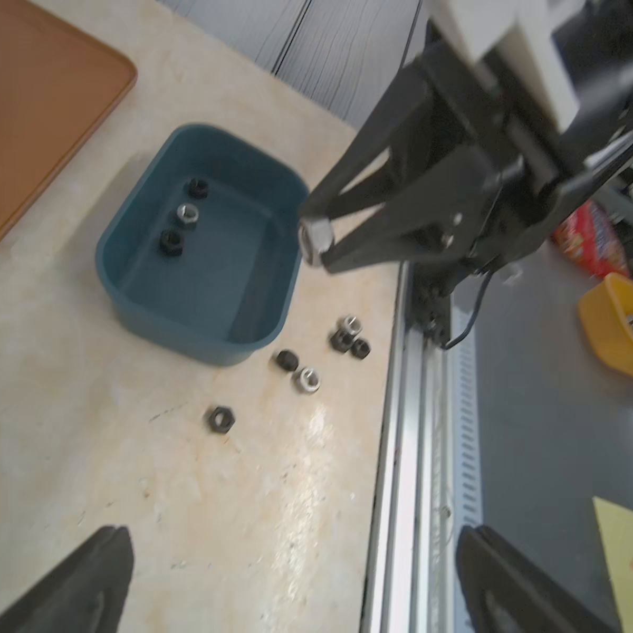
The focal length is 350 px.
What depth does the camera see the silver nut seen at x=308, y=381 at?
Answer:
0.373 metres
Tell me if the black nut seen at x=220, y=418 is further right than the fingers. Yes or no?
Answer:
no
Find the depth of the black nut seen at x=220, y=418.
Answer:
0.322 metres
Compared with the jaws, is the silver nut seen at x=308, y=381 on the left or the right?
Answer:
right
